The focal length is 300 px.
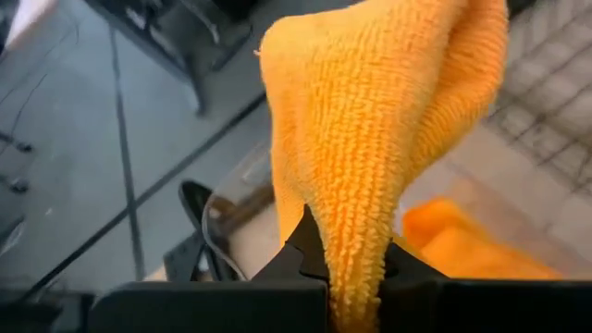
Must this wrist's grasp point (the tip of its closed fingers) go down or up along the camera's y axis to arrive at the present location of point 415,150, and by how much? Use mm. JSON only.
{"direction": "up", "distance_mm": 25}

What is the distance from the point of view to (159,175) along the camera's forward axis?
1.90 meters

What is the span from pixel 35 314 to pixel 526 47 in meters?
2.10

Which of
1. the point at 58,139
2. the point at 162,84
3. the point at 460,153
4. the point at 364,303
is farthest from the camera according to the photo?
the point at 58,139

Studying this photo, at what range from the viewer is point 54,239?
6.968 feet

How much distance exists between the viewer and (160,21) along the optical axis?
2.35 m

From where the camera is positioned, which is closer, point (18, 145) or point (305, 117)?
point (305, 117)

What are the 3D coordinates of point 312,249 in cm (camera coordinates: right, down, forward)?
(0.3, 1.9, 7.1)

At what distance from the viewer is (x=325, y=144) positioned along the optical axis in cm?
8.0

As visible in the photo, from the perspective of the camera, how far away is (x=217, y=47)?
2212mm

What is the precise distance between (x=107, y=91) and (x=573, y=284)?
334.2 centimetres

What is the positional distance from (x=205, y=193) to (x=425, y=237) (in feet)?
0.89

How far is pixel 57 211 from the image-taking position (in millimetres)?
2261

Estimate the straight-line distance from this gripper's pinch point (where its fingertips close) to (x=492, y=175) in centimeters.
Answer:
23.3

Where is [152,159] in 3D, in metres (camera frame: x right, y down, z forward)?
(-0.984, -0.069, 2.010)

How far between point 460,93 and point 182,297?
9.6 cm

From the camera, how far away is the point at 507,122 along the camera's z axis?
284mm

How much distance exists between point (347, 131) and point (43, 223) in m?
2.98

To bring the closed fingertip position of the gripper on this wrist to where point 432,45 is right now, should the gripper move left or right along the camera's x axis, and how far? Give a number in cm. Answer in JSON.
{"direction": "right", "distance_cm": 2.6}

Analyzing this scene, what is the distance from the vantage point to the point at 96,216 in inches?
79.43

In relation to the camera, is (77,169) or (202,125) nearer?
(202,125)

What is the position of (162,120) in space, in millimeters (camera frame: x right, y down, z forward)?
(-977, -353, 2146)

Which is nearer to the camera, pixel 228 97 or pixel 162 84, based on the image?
pixel 228 97

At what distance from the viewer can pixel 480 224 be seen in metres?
0.26

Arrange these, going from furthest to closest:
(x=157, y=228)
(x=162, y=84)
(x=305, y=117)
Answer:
(x=162, y=84)
(x=157, y=228)
(x=305, y=117)

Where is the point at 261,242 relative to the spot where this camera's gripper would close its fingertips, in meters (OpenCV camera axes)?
(-0.053, 0.065, 0.235)

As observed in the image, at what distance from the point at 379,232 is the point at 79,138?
3212 mm
